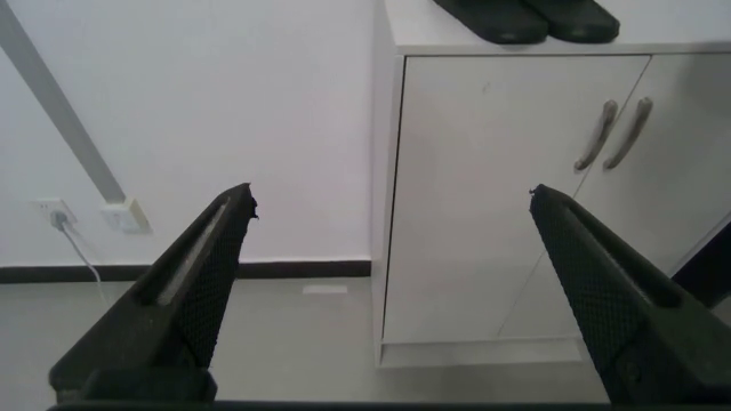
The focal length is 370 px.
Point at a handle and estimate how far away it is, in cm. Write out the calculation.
Position in the image: (610, 106)
Edge pixels: (581, 169), (615, 102)
Size in pixels = √((615 - 581)² + (169 - 102)²) = 75 px
True size ≈ 7.1 cm
Distance = focal length · true size / size in pixels = 370 · 7.1 / 75 = 35.0 cm
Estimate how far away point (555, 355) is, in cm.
77.9
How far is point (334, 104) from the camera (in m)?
0.576
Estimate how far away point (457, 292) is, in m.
0.543
